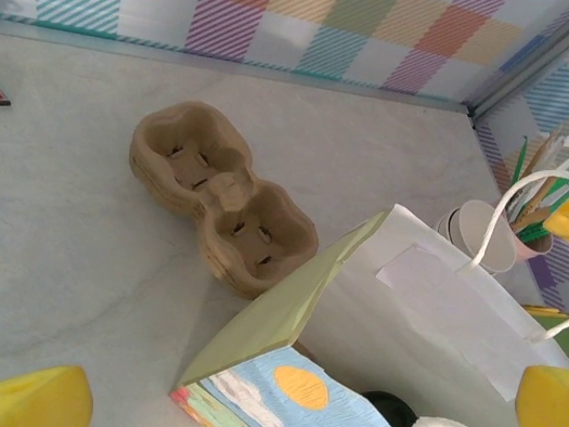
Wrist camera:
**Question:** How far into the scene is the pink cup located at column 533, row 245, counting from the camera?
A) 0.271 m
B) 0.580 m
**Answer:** B

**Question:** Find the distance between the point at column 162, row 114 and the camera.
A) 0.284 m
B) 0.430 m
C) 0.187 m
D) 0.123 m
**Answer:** B

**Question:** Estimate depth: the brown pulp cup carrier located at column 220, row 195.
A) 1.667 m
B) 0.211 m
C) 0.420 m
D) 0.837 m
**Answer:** C

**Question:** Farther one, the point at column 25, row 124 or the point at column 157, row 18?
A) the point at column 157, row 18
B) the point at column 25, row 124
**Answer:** A

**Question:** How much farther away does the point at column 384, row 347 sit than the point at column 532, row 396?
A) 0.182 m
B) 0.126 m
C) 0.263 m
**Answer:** C

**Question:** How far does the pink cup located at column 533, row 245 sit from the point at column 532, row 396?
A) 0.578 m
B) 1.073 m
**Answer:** A

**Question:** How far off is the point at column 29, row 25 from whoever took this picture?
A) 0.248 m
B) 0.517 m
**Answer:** B

